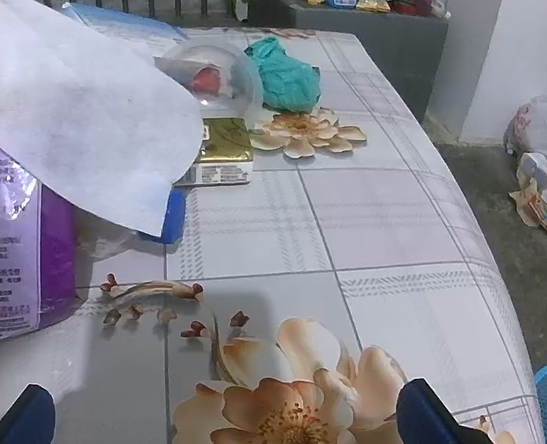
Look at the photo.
Prompt: Is the surface at (310, 275) less than 0.5 m out from the lens?
Response: Yes

Prompt: Please tell me the depth of the surface at (136, 354) as seen from the camera.
Response: 0.191 m

Prompt: Can you tell if the surface at (271, 355) is closer to the camera than the surface at (43, 142)?
Response: No

Prompt: Please determine whether the surface at (452, 54) is closer to the camera than the surface at (141, 204).
Response: No

Prompt: Report the point-to-point distance between the surface at (141, 204) and the surface at (43, 142).
Response: 0.055 m

